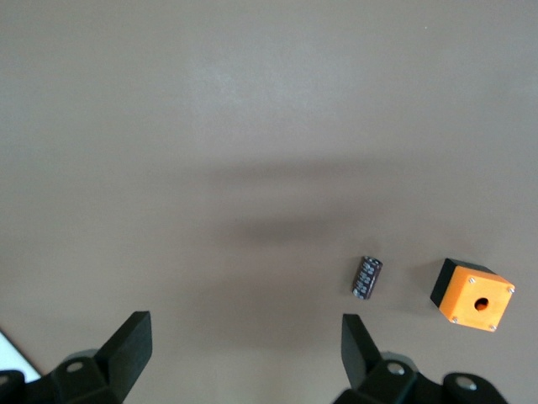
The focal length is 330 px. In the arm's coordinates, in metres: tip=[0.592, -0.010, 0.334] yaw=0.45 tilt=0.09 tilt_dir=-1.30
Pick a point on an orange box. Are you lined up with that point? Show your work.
Orange box: at (473, 295)
Where the gripper would land: (265, 197)
Gap right in the picture: about 0.302 m
Gap up in the picture: about -0.137 m
Picture right, in the arm's axes = (cos(yaw), sin(yaw)) = (cos(0.45), sin(0.45)) = (0.900, 0.435)
Picture up, in the arm's axes = (-sin(yaw), cos(yaw)) = (-0.435, 0.900)
Move = gap right * picture right + gap up * picture up = 0.302 * (0.900, 0.435) + (-0.137) * (-0.435, 0.900) = (0.331, 0.008) m
New position = tip + move = (0.592, -0.010) + (0.331, 0.008) = (0.923, -0.002) m
Distance to move = sqrt(0.331^2 + 0.008^2) = 0.331 m
Lined up (within 0.02 m)? 0.331 >= 0.02, so no
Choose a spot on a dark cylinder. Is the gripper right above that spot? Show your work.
Dark cylinder: at (366, 276)
Where the gripper would land: (265, 197)
Gap right in the picture: about 0.155 m
Gap up in the picture: about -0.120 m
Picture right, in the arm's axes = (cos(yaw), sin(yaw)) = (cos(0.45), sin(0.45)) = (0.900, 0.435)
Picture up, in the arm's axes = (-sin(yaw), cos(yaw)) = (-0.435, 0.900)
Move = gap right * picture right + gap up * picture up = 0.155 * (0.900, 0.435) + (-0.120) * (-0.435, 0.900) = (0.192, -0.041) m
New position = tip + move = (0.592, -0.010) + (0.192, -0.041) = (0.784, -0.051) m
Distance to move = sqrt(0.192^2 + (-0.041)^2) = 0.196 m
Lined up (within 0.02 m)? 0.196 >= 0.02, so no
